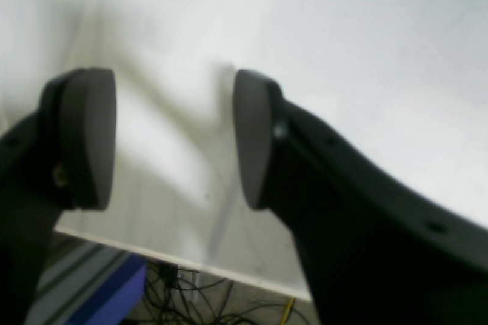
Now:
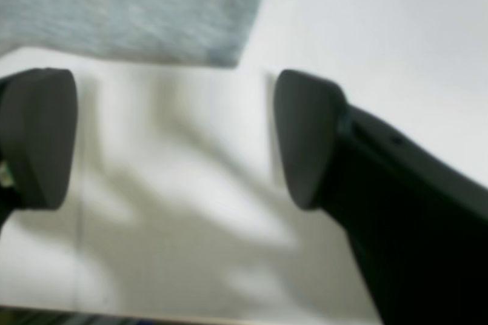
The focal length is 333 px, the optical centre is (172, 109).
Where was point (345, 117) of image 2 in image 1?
on the gripper
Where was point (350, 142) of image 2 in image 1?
on the gripper
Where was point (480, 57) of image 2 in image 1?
out of view
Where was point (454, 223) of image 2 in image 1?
on the gripper
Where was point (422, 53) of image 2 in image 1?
out of view
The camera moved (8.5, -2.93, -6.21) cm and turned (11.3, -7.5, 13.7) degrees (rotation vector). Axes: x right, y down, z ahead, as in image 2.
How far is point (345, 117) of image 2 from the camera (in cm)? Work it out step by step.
In image 1: it moves with the camera, so can't triangulate
Depth ≈ 7.1 cm
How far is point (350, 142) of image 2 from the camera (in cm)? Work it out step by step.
In image 1: it moves with the camera, so can't triangulate
Depth ≈ 6.8 cm
